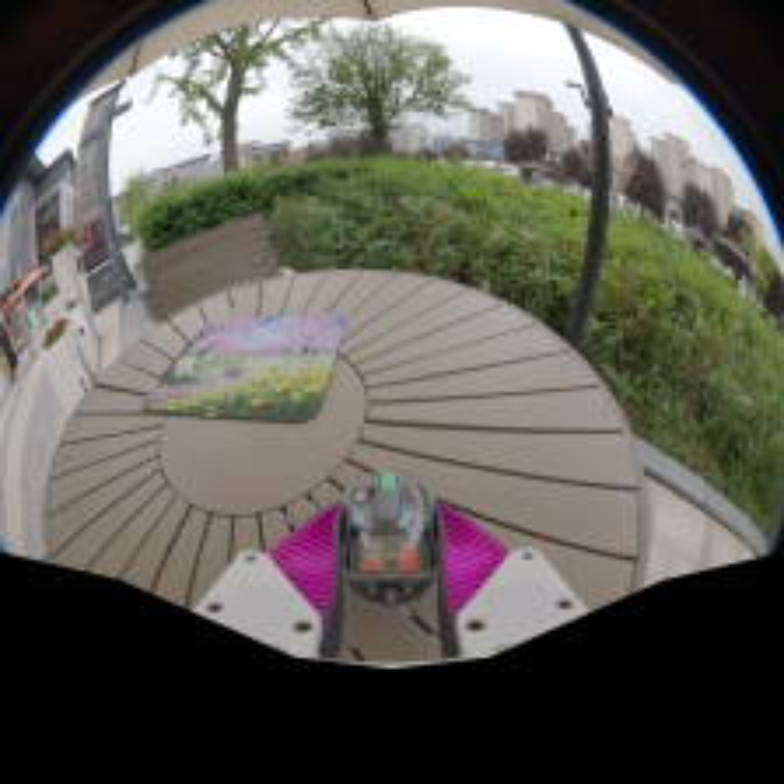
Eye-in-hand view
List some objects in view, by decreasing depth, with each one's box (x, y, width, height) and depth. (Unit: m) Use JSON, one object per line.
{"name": "brown slatted chair", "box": [144, 214, 132, 108], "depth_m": 0.838}
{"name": "floral mouse pad", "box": [144, 315, 202, 109], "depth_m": 0.362}

